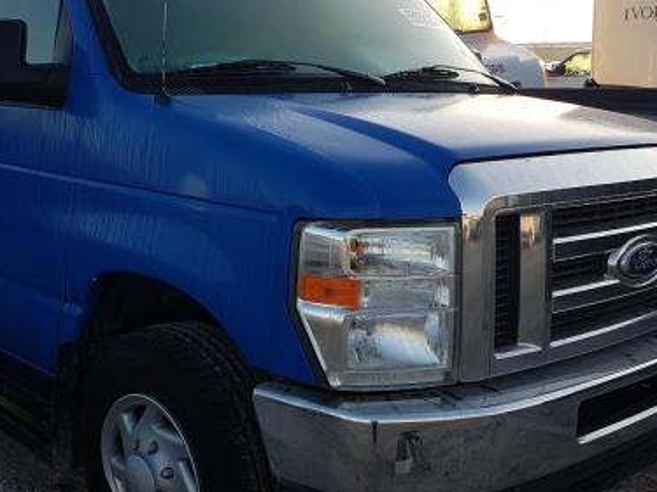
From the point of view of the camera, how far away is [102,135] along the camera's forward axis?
2.71m

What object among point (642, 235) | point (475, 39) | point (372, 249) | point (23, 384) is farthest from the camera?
point (475, 39)

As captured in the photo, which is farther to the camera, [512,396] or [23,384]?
[23,384]

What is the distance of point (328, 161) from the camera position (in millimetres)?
2207

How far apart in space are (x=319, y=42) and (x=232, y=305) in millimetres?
1252

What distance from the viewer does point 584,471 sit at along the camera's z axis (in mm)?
2469

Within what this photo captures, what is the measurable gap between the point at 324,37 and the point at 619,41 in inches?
311

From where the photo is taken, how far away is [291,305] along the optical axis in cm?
219

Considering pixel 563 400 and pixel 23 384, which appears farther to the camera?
pixel 23 384

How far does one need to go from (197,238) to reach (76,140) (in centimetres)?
65

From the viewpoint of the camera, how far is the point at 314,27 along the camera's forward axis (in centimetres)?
329

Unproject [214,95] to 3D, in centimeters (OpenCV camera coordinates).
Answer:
(-33, -44, 271)

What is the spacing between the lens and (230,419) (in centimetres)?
236

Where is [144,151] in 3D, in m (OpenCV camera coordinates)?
(-0.51, -0.26, 2.58)

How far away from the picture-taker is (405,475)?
2.18 m

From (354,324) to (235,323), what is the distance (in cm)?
34

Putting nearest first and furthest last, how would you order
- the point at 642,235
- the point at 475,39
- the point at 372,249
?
the point at 372,249 → the point at 642,235 → the point at 475,39

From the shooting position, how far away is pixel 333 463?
7.12 ft

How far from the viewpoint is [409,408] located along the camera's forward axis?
218 centimetres

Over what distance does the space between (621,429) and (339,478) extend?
0.84 metres

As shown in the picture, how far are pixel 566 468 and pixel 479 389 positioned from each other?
0.34 m

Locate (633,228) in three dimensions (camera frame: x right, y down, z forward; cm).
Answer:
(83, -5, 264)
